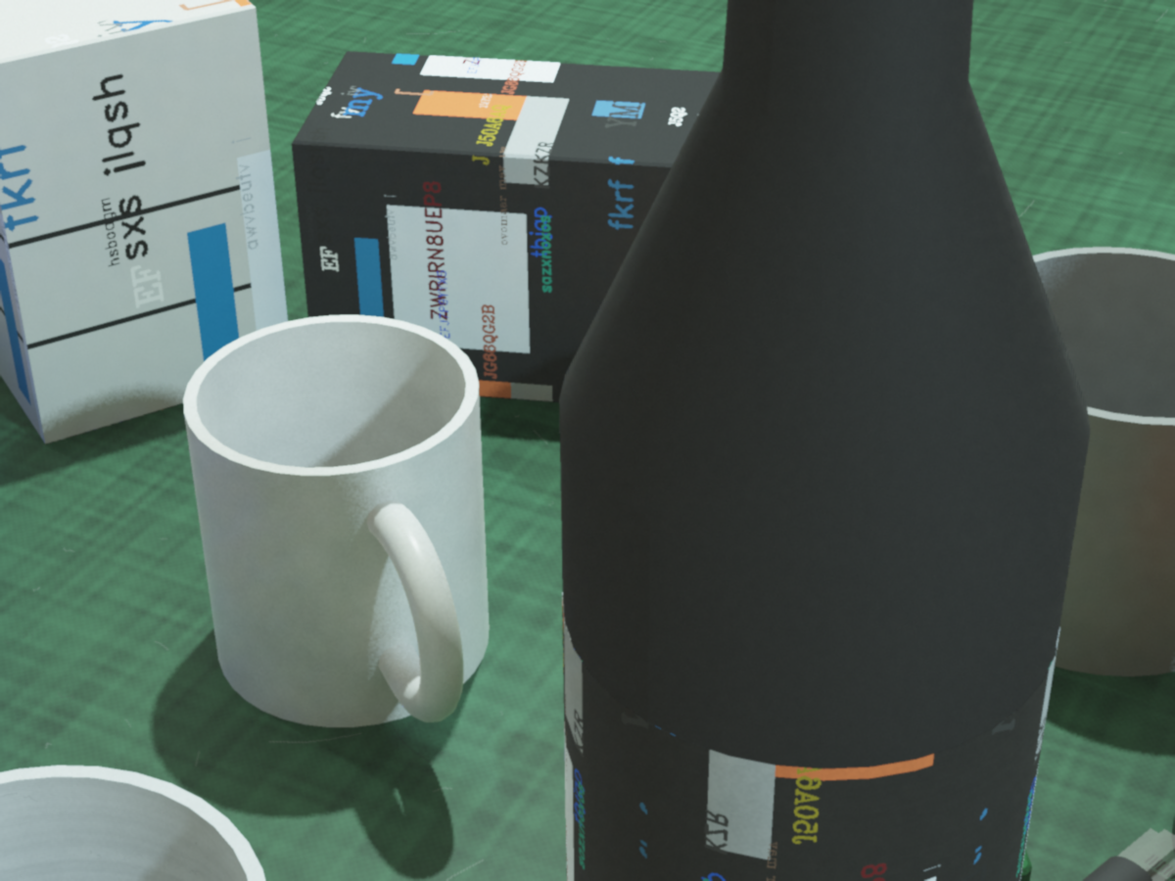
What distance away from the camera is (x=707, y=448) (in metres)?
0.271

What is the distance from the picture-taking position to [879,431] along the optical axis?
0.265 metres

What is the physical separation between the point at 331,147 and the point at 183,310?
7.0 cm

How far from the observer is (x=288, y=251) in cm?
71.9

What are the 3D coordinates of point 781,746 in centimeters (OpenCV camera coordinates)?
(2.7, 4.2, 28.7)

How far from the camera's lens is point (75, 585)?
0.565m

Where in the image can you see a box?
[485, 198]

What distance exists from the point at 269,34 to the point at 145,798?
540mm

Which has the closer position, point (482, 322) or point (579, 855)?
point (579, 855)

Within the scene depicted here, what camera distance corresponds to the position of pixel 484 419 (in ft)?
2.071

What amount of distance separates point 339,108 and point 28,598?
0.171m

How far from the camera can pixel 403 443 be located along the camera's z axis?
54.8 cm

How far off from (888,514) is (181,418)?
1.313 ft

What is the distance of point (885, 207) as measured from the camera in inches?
10.23

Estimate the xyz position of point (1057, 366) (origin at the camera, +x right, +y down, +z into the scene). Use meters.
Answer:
(0.064, -0.010, 0.283)

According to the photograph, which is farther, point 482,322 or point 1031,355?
point 482,322

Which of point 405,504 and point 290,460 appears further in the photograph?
point 290,460

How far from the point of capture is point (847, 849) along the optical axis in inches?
11.72
